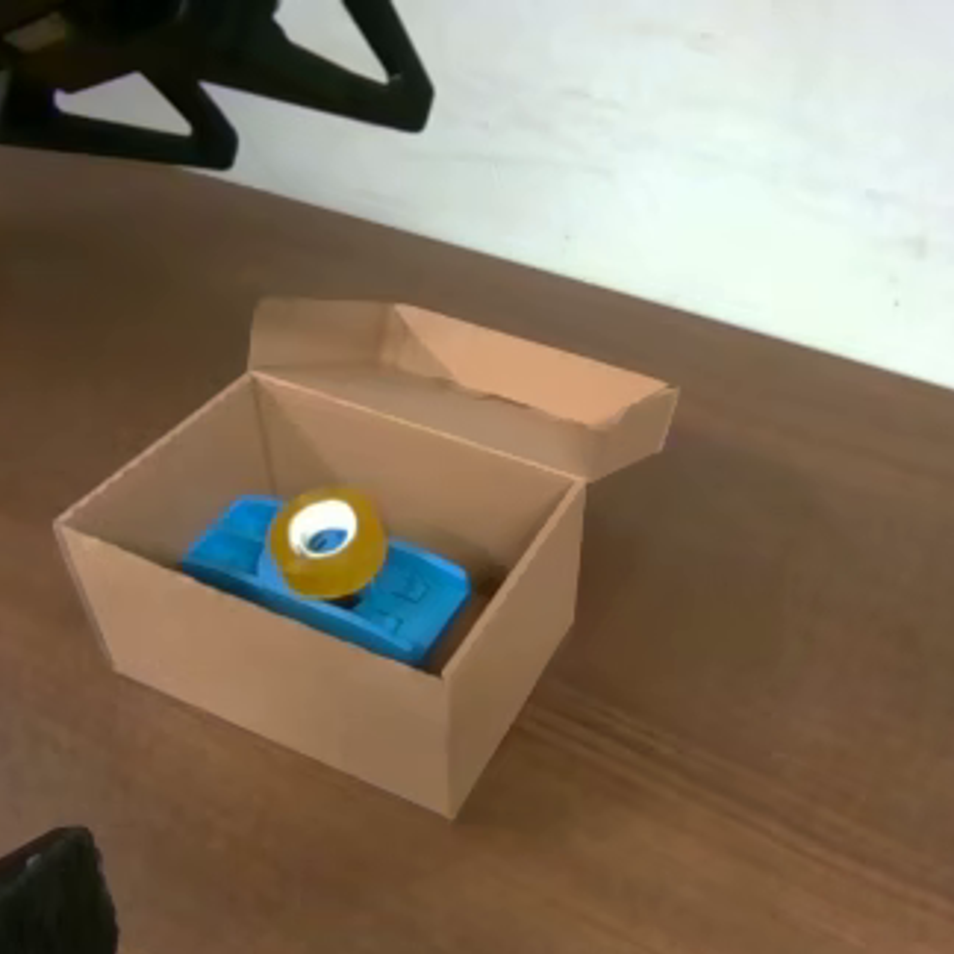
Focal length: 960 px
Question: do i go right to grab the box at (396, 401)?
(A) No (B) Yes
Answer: (A)

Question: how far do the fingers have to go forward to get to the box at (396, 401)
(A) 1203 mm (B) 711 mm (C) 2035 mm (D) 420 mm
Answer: (D)

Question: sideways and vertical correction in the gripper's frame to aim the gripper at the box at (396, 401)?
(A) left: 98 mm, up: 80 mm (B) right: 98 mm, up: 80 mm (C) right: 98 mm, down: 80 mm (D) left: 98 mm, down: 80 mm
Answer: (D)

